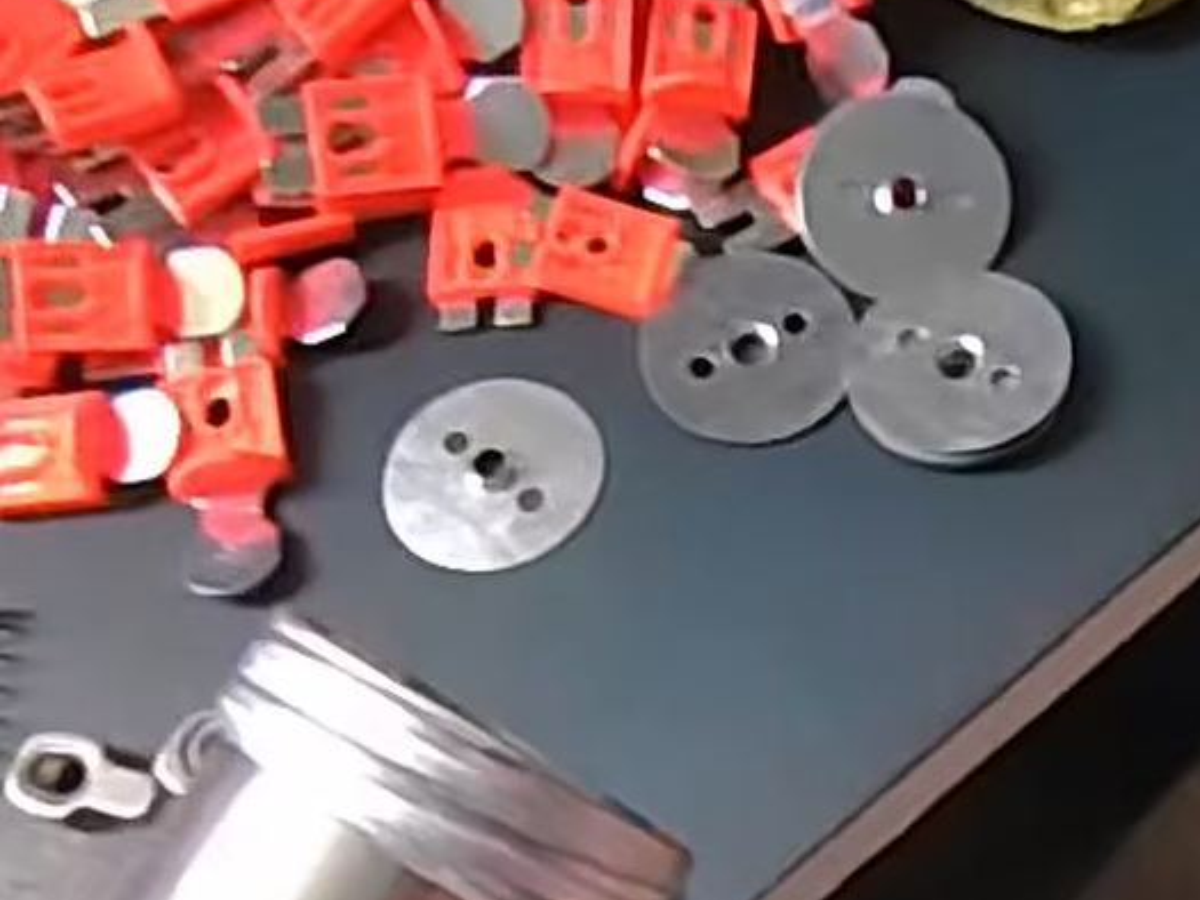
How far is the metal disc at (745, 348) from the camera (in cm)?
36.4
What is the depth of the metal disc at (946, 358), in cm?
35.2
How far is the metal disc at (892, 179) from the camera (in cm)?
37.0
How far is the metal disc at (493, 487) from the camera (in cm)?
35.7
